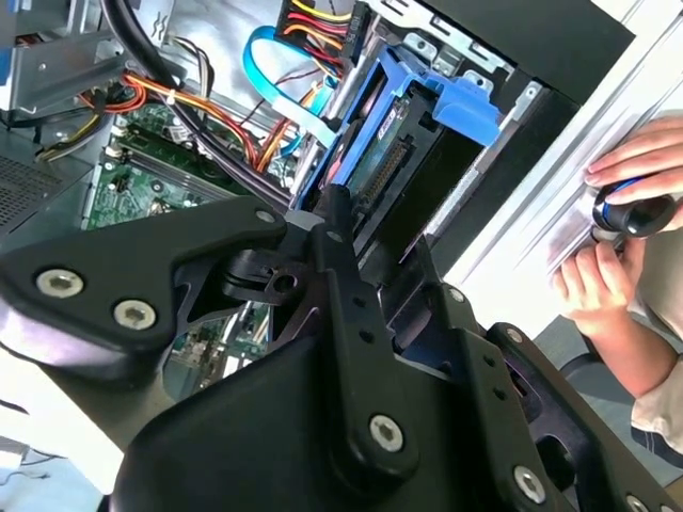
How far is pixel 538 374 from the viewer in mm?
105

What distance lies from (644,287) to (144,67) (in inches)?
24.50

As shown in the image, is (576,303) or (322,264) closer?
(322,264)

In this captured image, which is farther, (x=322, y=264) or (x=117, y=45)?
(x=117, y=45)

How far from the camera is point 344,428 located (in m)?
0.06

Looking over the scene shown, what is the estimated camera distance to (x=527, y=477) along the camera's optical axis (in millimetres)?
69

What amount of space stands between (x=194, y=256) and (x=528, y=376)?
3.37 inches

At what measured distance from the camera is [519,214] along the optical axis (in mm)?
435

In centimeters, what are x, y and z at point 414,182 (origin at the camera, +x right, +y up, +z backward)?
(2.3, 2.2, -13.1)

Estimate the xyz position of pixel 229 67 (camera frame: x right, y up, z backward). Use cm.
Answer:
(-9.2, 15.5, -35.0)

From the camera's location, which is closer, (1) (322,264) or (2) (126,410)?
(2) (126,410)

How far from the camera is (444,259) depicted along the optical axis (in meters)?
0.25

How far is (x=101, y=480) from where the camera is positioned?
0.208 feet

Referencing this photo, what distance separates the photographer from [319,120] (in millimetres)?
196

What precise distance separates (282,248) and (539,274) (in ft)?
1.43

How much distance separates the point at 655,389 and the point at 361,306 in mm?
656

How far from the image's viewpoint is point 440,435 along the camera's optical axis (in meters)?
0.08
